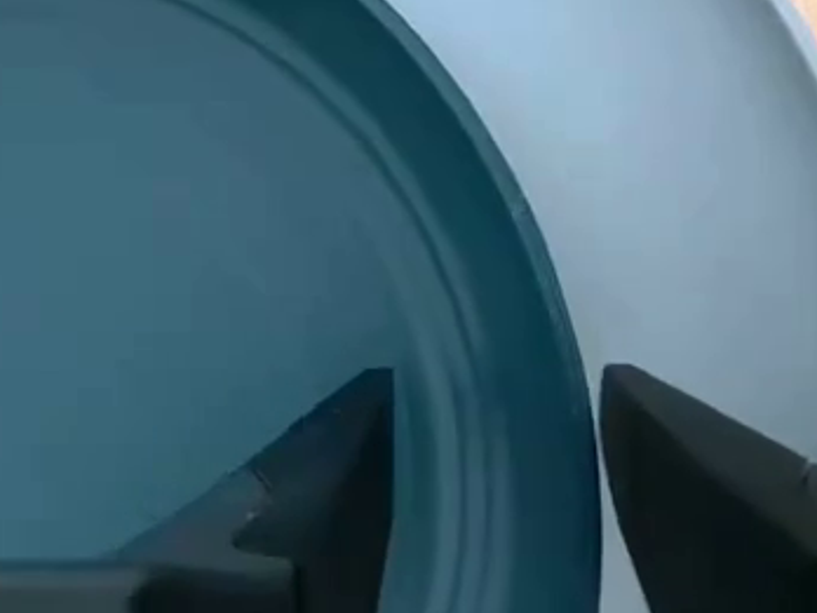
<question>Does the dark teal plate at (x=17, y=196) appear on the left or right relative to the tool tip?</question>
<answer>Left.</answer>
<question>the 3d offset from hand to the large grey plate at (x=721, y=149) in hand frame</question>
<answer>4.3 centimeters right; 3.0 centimeters up; 3.8 centimeters forward.</answer>
<question>Work out whether, in its camera frame, the gripper shifts up or down to point straight at the dark teal plate at (x=17, y=196).</question>
<answer>Up.</answer>
